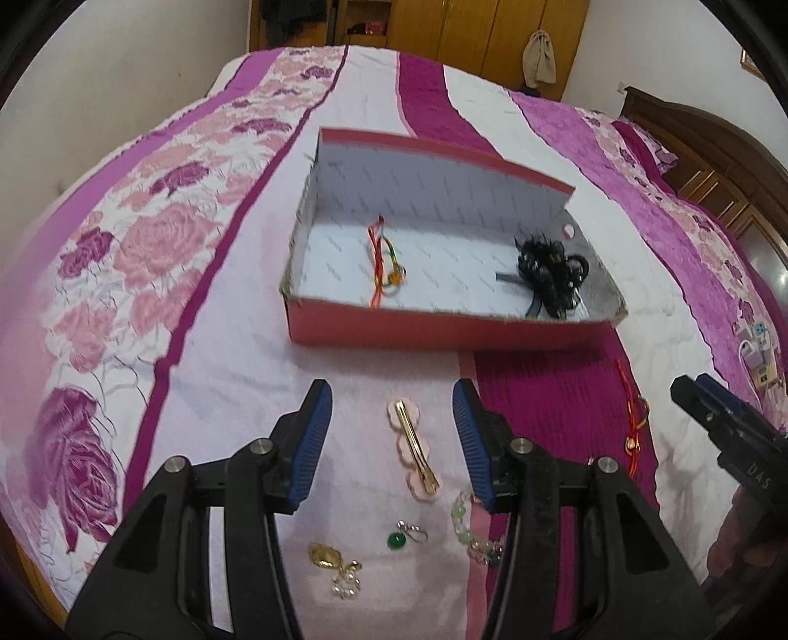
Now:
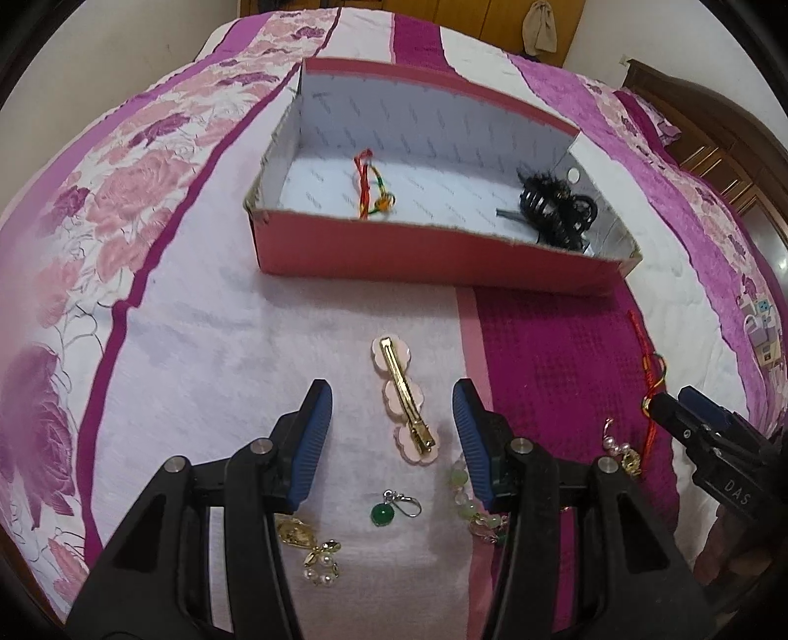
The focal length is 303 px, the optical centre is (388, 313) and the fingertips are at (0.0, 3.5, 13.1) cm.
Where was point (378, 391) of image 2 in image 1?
[393, 444]
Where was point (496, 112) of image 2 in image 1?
[497, 177]
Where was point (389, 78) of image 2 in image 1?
[398, 148]
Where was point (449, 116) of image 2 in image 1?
[454, 182]
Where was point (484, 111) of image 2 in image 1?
[486, 176]
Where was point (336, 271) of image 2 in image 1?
[357, 343]
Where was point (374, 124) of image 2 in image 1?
[385, 191]
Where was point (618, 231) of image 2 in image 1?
[608, 286]
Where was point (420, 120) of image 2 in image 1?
[427, 187]
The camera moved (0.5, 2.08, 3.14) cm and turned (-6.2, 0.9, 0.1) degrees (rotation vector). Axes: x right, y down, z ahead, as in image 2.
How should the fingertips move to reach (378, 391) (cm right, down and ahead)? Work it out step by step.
Match in image 1: (393, 444)
Lens distortion: too large to triangulate
Estimated depth ≈ 13.8 cm
Right of the camera ≈ -0.5 cm
Down from the camera ≈ 3.7 cm
Offset = (right, down, depth) − fingertips = (-0.5, 3.7, 13.8) − (0.0, 3.5, 13.1) = (-0.5, 0.2, 0.7) cm
Between the fingers? maybe
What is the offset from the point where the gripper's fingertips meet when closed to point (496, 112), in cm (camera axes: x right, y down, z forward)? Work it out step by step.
Match in image 1: (497, 177)
Lens distortion: too large to triangulate
Estimated depth ≈ 22.0 cm
Right of the camera ≈ 9.8 cm
Down from the camera ≈ -18.3 cm
Offset = (right, down, depth) − fingertips = (9.8, -18.3, 22.0) − (0.0, 3.5, 13.1) = (9.8, -21.8, 8.9) cm
Between the fingers? no
